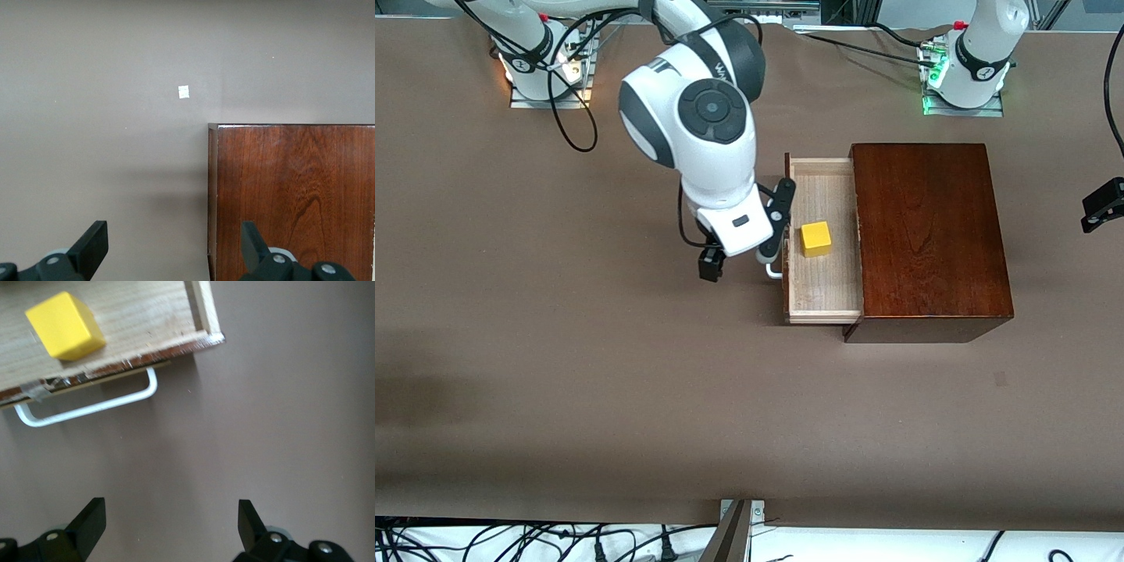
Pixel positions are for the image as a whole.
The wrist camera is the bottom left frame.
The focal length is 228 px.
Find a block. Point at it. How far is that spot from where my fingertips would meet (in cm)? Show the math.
Where the fingertips would meet: pixel (174, 504), depth: about 16.4 cm
Block: pixel (64, 326), depth: about 22.8 cm
Ahead = object depth - fingertip depth = 22.8 - 16.4 = 6.4 cm
Right of the fingertips: about -11.5 cm
Down from the fingertips: about -15.7 cm
Distance = sqrt(ahead^2 + right^2 + down^2) = sqrt(6.4^2 + (-11.5)^2 + (-15.7)^2) = 20.5 cm
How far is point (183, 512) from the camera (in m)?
0.447
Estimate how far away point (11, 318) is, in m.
0.270
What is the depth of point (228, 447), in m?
0.428
